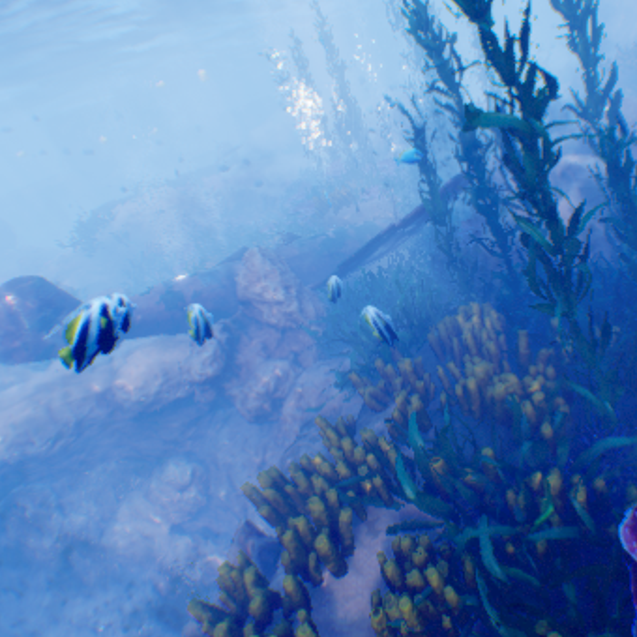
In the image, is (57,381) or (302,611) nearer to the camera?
(302,611)

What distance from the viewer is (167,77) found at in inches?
2711

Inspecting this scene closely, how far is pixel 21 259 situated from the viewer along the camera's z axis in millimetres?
34834

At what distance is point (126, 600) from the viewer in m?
15.4

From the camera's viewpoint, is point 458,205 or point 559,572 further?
point 458,205

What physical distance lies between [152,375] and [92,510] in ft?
14.0

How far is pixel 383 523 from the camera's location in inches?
238

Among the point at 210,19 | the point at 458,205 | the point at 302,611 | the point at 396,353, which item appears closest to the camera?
the point at 302,611

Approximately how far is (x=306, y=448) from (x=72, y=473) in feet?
30.7

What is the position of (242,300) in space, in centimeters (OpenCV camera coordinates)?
(-166, -48, 1404)

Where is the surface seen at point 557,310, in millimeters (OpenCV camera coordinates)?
(2335, -94, 5617)

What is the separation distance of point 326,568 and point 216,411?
32.3 ft

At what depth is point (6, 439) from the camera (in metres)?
15.1

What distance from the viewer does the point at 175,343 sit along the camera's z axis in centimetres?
1503

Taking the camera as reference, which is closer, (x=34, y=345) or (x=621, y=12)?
(x=34, y=345)

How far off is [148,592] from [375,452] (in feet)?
35.4

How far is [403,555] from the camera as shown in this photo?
597 cm

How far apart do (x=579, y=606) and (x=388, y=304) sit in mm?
8555

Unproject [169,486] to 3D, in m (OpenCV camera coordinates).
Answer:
(-3.30, 3.74, 14.71)

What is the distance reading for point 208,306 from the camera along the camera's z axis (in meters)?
15.4

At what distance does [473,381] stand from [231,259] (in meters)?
9.88

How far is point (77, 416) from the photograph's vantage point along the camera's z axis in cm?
1528

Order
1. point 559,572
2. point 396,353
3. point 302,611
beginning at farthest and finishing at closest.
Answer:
1. point 396,353
2. point 302,611
3. point 559,572
